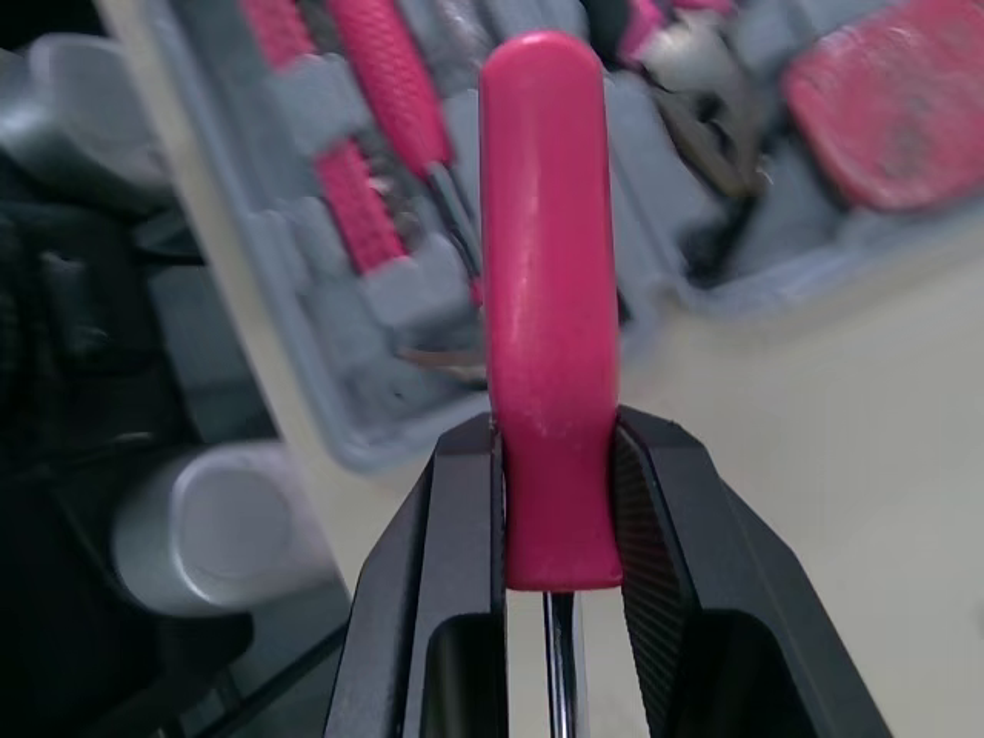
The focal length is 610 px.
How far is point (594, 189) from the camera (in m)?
0.093
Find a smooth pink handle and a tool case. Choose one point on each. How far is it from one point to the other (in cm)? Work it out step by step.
Smooth pink handle: at (551, 300), depth: about 9.1 cm
Tool case: at (265, 116), depth: about 22.3 cm
Gap across the image: about 12.4 cm
Depth gap = 22.3 - 9.1 = 13.2 cm
Total distance = sqrt(gap across the image^2 + depth gap^2) = sqrt(12.4^2 + 13.2^2) = 18.1 cm
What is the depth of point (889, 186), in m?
0.173
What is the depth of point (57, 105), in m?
0.332
